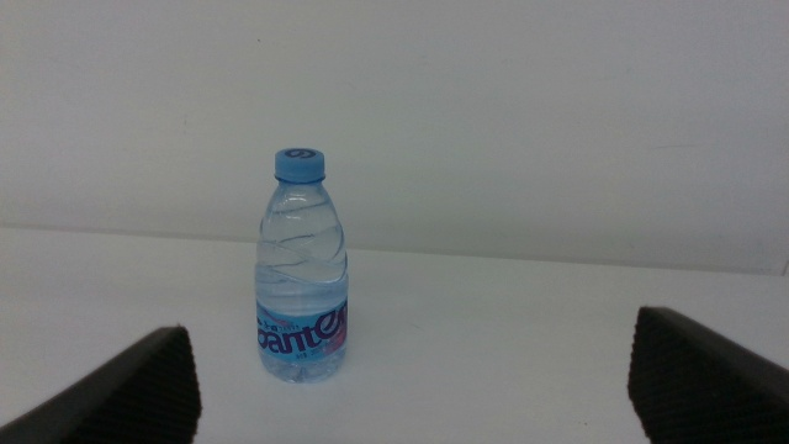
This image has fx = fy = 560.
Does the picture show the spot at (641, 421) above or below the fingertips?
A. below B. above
A

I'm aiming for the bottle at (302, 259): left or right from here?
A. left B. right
A

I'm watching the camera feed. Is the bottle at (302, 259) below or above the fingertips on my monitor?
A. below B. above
B

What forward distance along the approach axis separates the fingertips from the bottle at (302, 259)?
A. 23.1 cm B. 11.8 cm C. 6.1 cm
A

